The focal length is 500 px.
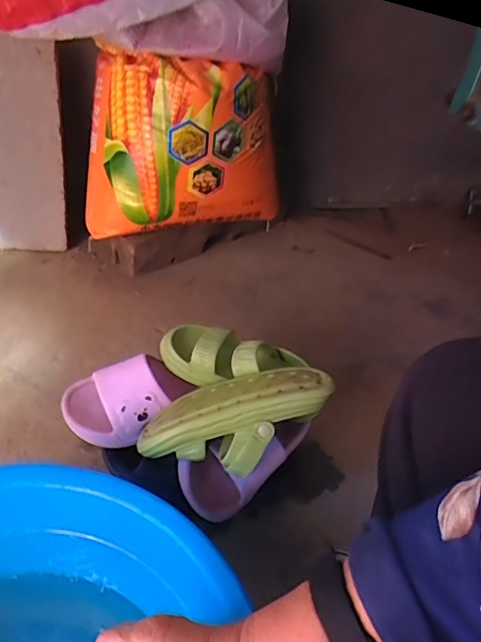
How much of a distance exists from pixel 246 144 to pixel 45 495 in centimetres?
72.1

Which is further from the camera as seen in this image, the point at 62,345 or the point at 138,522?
the point at 62,345

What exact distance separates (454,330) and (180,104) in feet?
2.433

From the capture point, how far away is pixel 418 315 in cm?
109.4

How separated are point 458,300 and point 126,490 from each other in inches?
36.16

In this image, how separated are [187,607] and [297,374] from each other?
275 mm

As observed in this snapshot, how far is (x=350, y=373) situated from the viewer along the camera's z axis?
0.928 m

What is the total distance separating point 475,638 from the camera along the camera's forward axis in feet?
0.954

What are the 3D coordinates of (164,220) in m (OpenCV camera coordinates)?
(-0.151, -0.202, 1.004)

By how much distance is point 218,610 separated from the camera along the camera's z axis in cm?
45.3

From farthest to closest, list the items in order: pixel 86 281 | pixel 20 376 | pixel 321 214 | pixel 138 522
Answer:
pixel 321 214, pixel 86 281, pixel 20 376, pixel 138 522

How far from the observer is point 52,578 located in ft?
1.825

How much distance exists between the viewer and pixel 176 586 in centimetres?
49.0

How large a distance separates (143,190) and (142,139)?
94 mm

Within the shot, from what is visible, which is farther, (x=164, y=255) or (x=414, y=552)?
(x=164, y=255)

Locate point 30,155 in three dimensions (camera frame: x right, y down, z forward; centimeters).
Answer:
(-42.7, -33.5, 101.8)

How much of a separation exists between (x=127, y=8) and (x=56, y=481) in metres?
0.726

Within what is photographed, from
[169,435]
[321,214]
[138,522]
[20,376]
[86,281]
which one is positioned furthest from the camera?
[321,214]

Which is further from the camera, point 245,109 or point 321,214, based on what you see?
point 321,214

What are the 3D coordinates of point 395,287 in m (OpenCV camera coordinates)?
(0.383, -0.084, 1.240)

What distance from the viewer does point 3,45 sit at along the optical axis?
3.024ft

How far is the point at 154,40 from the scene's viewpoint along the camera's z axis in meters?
0.855

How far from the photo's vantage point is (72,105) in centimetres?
99.9
